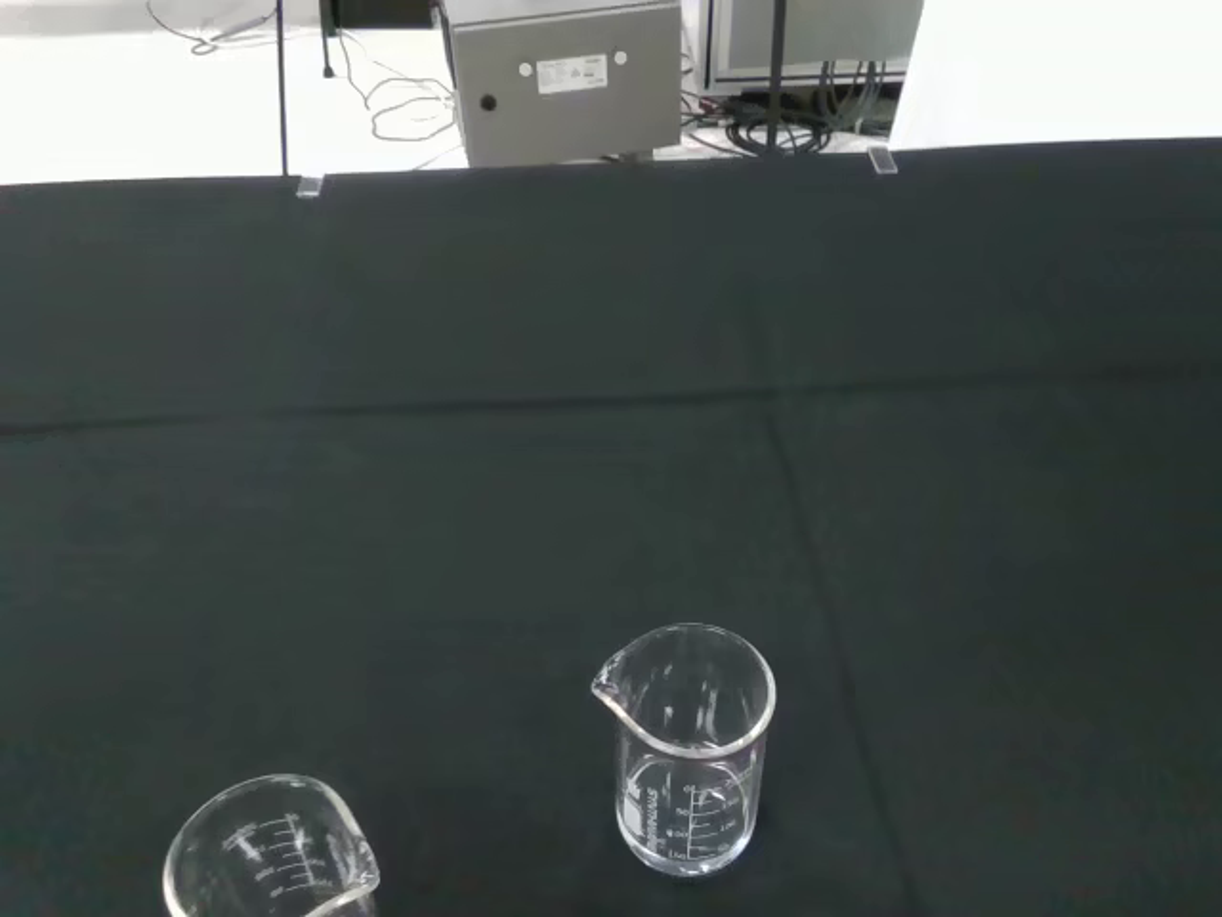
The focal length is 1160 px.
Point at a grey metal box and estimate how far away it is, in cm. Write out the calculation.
Pixel: (560, 75)
Endpoints: (457, 83), (678, 83)
Apparent size = 678 − 457 = 221 px
Actual size ≈ 39.6 cm
Distance from the camera = focal length × actual size / apparent size = 1160 × 39.6 / 221 = 207.9 cm
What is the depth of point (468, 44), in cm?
201.3
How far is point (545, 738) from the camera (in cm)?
57.8
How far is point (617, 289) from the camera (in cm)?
88.4
